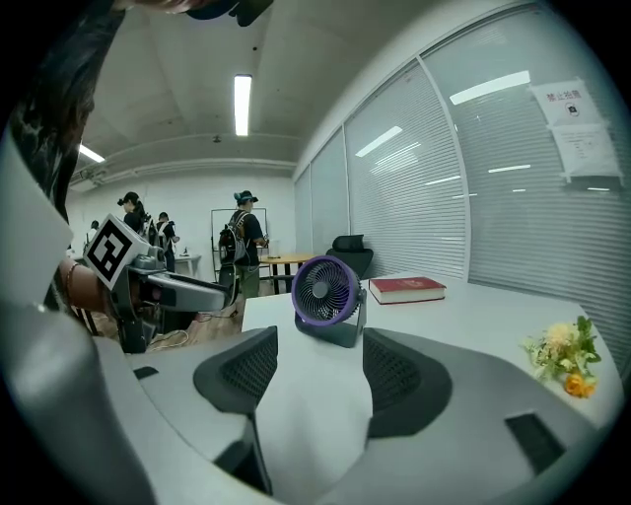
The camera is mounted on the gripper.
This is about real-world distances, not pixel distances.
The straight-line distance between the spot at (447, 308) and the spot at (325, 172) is 7.1 ft.
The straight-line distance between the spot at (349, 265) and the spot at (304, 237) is 6.3 ft.
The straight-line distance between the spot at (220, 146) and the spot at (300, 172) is 6.9 ft.
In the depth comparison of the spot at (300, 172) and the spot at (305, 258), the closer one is the spot at (305, 258).
